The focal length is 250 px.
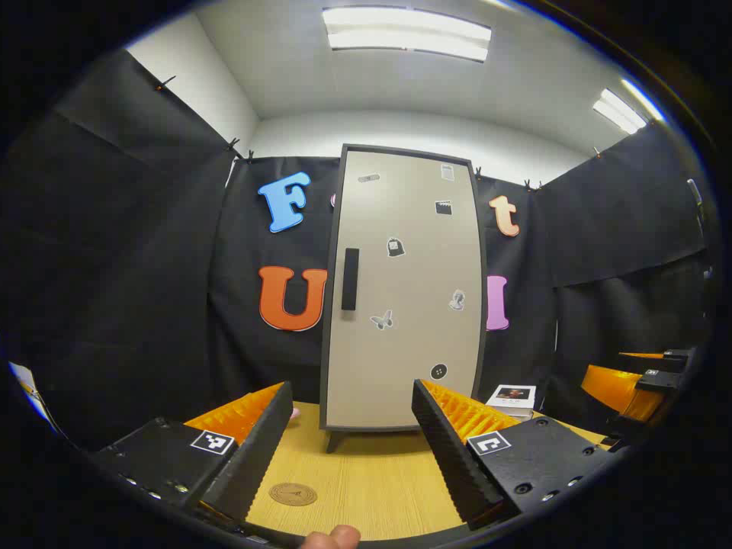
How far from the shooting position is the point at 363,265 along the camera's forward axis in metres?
0.53

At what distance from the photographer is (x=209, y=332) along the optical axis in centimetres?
87.9

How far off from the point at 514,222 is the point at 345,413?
131.5 centimetres

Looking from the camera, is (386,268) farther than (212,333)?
No

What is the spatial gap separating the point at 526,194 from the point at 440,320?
1269 mm

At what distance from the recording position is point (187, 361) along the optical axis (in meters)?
0.75

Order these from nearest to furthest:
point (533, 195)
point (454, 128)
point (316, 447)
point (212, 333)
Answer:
point (316, 447) → point (212, 333) → point (533, 195) → point (454, 128)

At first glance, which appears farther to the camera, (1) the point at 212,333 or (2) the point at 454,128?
(2) the point at 454,128

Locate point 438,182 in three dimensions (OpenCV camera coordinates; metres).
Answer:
(0.196, -0.279, 0.591)

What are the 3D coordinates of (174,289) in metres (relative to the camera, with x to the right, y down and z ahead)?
(-0.745, 0.064, 0.735)

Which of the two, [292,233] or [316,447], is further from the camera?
[292,233]

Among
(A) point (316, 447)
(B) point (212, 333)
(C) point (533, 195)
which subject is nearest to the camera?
(A) point (316, 447)

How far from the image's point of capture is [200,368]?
2.634 ft

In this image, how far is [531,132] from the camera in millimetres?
1587

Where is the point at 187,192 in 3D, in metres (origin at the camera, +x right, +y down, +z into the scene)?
(-0.748, -0.396, 0.774)

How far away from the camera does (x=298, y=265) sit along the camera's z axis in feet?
3.17

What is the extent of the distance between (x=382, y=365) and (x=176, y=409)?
0.91 meters

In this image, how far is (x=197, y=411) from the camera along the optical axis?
71.9 cm

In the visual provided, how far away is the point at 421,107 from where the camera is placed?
1.67 metres

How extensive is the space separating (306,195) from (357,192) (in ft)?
1.95

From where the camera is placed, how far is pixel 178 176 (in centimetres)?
70.0

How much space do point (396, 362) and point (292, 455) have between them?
385 mm

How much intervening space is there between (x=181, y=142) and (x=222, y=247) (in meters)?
0.58
